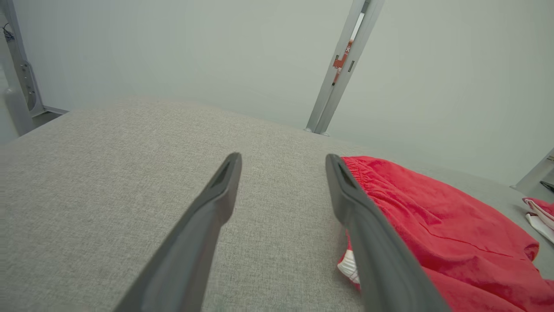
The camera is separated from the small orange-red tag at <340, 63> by 66 centimeters.
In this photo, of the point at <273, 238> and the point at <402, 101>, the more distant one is the point at <402, 101>.
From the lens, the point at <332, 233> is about 23 centimeters away.
